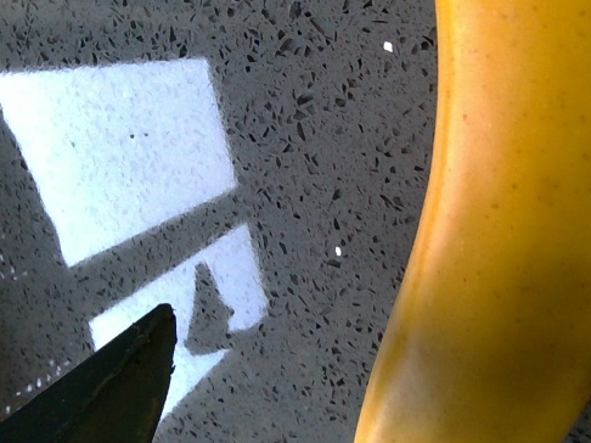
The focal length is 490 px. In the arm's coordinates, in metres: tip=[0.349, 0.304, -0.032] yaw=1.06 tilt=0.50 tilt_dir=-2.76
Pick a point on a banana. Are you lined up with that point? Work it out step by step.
Banana: pixel (542, 195)
Spot straight below the gripper: (400, 290)
Gap right in the image ~ 0.029 m
Gap up in the image ~ 0.031 m
Image right, in the arm's axes = (cos(yaw), sin(yaw)) = (cos(1.06), sin(1.06)) = (0.489, 0.872)
Image up, in the arm's axes = (-sin(yaw), cos(yaw)) = (-0.872, 0.489)
Move = gap right * image right + gap up * image up = 0.029 * (0.489, 0.872) + 0.031 * (-0.872, 0.489) = (-0.013, 0.040) m
Goal = tip + move = (0.349, 0.304) + (-0.013, 0.040) = (0.336, 0.344) m
Length of the move = sqrt((-0.013)**2 + 0.040**2) = 0.042 m
Lined up (within 0.02 m)? 0.042 >= 0.02, so no
